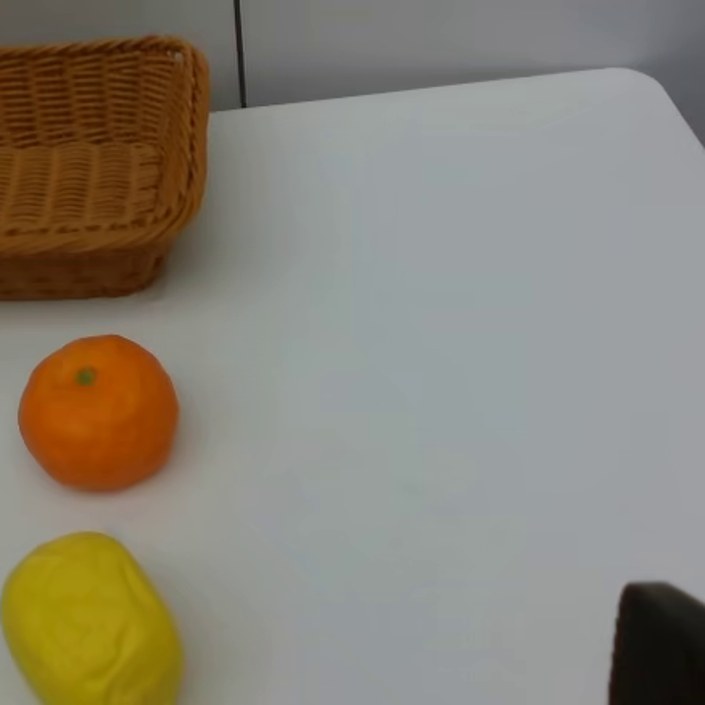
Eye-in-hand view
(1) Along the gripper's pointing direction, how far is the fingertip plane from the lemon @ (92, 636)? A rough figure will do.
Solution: 19 cm more.
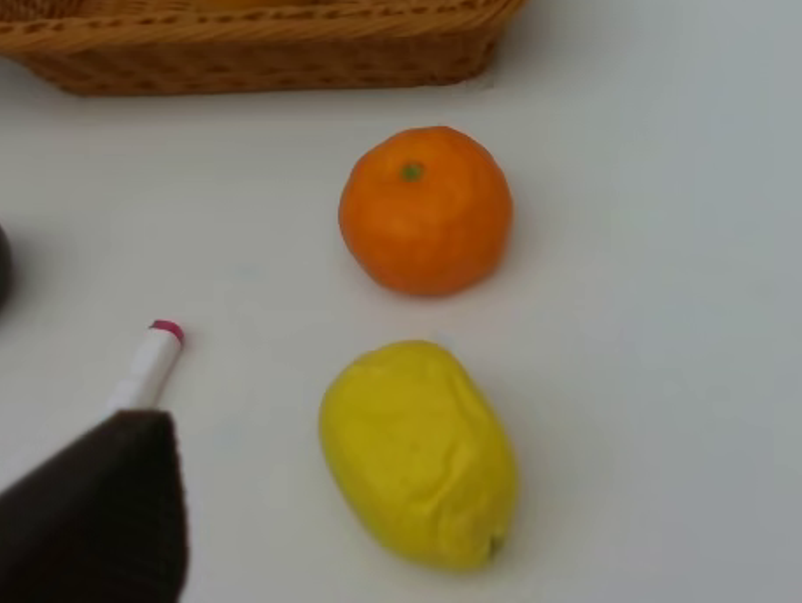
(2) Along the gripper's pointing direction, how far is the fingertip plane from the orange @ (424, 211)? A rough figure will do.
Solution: 28 cm more.
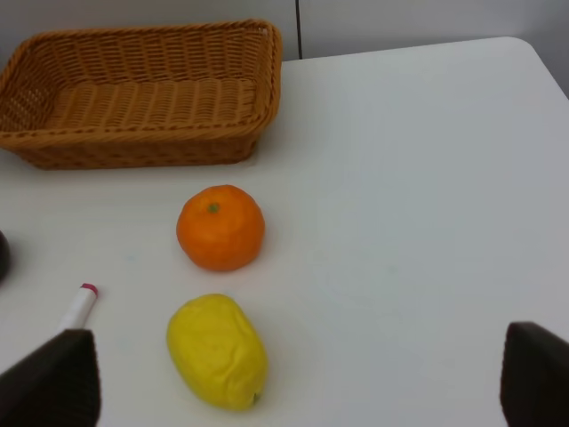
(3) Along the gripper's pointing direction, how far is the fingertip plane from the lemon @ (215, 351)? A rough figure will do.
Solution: 19 cm more.
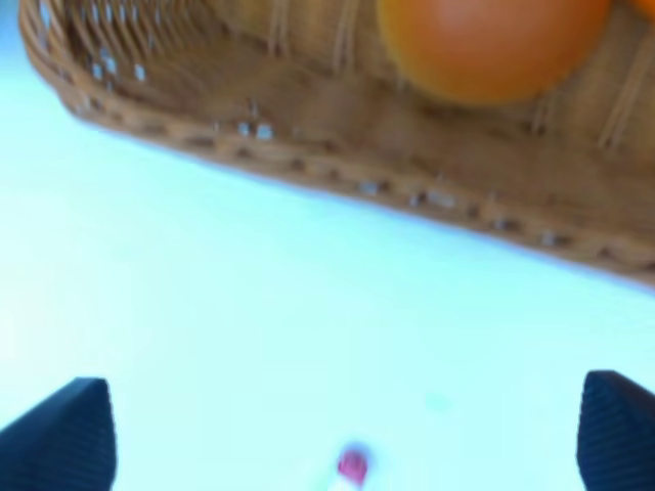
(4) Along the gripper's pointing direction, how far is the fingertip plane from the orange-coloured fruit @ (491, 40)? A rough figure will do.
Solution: 11 cm more.
